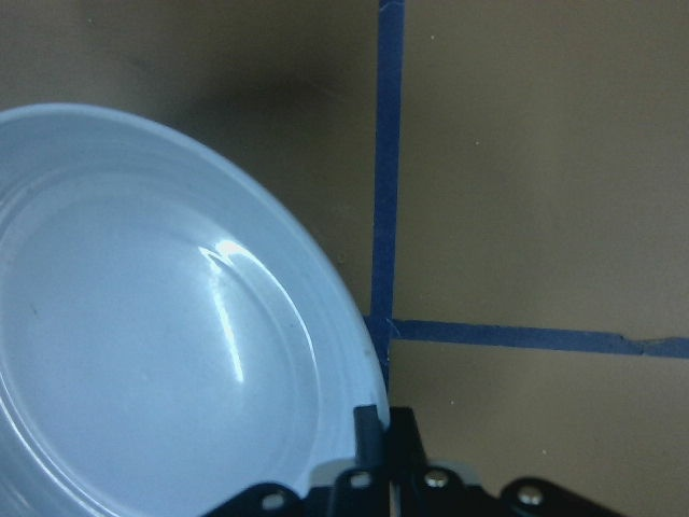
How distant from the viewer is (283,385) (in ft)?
0.619

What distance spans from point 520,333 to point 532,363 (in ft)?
0.052

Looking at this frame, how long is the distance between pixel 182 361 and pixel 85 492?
0.251 feet

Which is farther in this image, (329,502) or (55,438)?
(55,438)

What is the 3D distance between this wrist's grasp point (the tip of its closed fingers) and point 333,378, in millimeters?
31

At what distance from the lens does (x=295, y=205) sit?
222 mm

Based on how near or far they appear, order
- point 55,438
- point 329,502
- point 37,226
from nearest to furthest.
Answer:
point 329,502 → point 37,226 → point 55,438

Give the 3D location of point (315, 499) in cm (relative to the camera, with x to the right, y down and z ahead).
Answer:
(-0.7, 5.5, 11.3)

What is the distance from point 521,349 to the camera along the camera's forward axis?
0.742 ft

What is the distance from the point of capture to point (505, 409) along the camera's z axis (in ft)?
0.768

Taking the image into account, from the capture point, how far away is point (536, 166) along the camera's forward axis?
20.6 cm

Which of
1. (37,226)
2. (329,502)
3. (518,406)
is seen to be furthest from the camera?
(518,406)

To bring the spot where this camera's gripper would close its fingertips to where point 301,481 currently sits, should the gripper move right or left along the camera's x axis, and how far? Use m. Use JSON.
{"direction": "left", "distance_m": 0.029}

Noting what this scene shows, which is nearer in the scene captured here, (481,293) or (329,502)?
(329,502)

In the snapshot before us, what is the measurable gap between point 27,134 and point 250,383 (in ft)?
0.372

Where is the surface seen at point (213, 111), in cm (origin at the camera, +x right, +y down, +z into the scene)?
(-5.7, -6.3, 21.6)

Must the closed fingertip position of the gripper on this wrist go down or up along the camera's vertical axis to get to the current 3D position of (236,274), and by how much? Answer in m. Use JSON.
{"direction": "up", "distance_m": 0.052}

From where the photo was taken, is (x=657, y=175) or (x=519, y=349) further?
(x=519, y=349)

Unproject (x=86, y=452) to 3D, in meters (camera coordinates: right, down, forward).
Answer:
(-0.107, 0.080, 0.205)

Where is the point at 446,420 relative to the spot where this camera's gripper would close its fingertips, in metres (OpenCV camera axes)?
(0.036, 0.019, 0.078)

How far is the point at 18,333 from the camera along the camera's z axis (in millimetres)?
195

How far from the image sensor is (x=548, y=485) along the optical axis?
0.107m

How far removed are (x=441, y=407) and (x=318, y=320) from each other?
0.304ft

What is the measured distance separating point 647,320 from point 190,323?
0.191 metres

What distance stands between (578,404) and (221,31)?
22.7cm

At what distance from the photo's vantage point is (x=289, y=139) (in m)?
0.215

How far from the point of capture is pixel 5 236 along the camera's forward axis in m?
0.185
